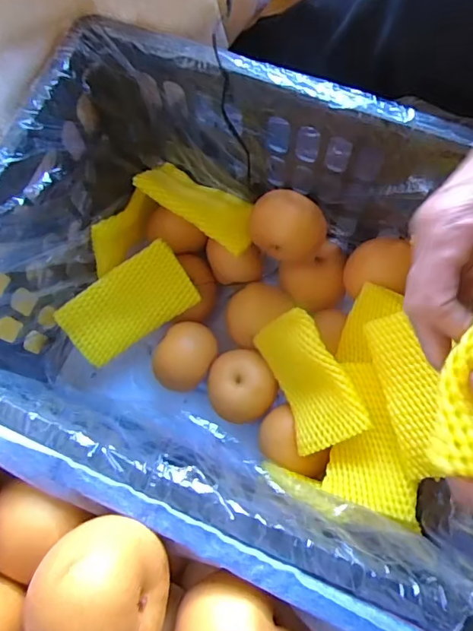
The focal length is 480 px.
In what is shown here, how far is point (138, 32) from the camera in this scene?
420 mm

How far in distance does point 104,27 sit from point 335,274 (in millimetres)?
341

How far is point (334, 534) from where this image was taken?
13.27 inches

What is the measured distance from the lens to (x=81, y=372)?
0.59 meters

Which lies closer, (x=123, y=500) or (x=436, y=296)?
(x=436, y=296)

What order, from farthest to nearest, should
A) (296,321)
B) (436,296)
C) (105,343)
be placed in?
(105,343) > (296,321) > (436,296)

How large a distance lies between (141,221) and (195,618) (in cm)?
40.0

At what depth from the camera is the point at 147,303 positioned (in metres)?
0.55

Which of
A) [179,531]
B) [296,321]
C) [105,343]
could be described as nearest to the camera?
[179,531]

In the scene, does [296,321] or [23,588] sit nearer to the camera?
[23,588]

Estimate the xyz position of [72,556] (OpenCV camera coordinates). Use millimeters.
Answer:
(-96, 141, 285)

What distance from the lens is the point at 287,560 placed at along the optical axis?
0.31 m

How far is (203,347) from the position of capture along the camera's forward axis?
1.830 feet

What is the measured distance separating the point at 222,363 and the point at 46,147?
28.3cm

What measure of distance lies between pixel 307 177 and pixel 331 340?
17.9 cm

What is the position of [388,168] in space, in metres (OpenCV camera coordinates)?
(0.139, -0.134, 0.442)

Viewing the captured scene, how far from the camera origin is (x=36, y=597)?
0.28 m

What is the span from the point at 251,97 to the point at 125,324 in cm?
27.8

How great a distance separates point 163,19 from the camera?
42.5cm

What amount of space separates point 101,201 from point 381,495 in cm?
43.1

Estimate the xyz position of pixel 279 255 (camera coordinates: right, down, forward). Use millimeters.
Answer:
(48, -67, 536)

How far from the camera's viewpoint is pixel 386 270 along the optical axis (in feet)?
1.68
